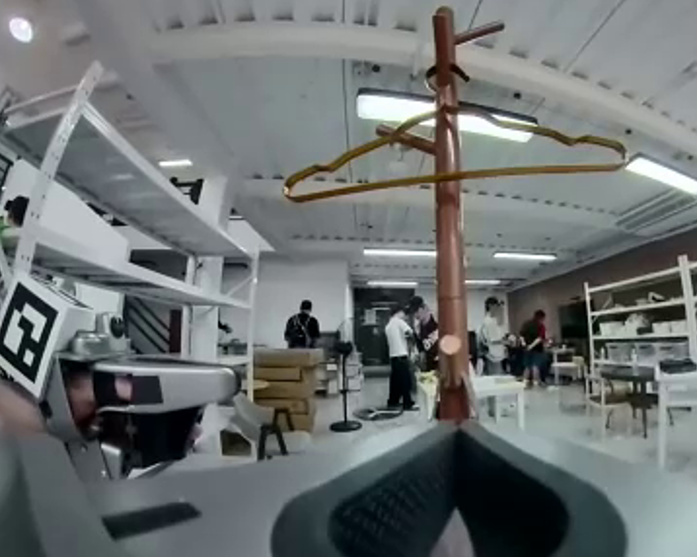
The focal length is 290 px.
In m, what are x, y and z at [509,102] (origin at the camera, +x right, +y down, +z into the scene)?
(1.132, -1.388, 1.801)

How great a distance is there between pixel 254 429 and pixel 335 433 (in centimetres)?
185.6

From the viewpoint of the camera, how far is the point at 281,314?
5.873 metres

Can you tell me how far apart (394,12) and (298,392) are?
11.669ft

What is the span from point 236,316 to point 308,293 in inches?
56.32

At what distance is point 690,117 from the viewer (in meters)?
1.141

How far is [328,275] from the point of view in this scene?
19.226ft

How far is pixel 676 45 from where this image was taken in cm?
75.3

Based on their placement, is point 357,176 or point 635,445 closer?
point 635,445

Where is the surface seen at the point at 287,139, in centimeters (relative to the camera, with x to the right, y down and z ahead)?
(-62.6, -128.3, 272.9)

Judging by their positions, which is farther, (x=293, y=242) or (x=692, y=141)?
(x=293, y=242)

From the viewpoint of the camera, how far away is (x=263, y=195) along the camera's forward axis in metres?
3.546

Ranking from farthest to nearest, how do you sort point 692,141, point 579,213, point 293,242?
point 293,242, point 579,213, point 692,141

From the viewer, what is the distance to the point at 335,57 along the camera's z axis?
1.533m

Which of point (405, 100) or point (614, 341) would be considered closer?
point (405, 100)

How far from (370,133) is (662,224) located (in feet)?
13.542

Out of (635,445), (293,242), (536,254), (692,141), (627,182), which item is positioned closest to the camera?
(692,141)

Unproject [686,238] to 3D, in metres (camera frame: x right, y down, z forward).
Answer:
(4.486, -0.580, 2.225)

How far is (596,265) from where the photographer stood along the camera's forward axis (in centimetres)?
403.7

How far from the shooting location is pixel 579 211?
3175 millimetres

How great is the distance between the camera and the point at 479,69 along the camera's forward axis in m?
1.407

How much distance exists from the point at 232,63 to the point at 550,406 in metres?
5.323

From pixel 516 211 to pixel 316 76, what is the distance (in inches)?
112.85
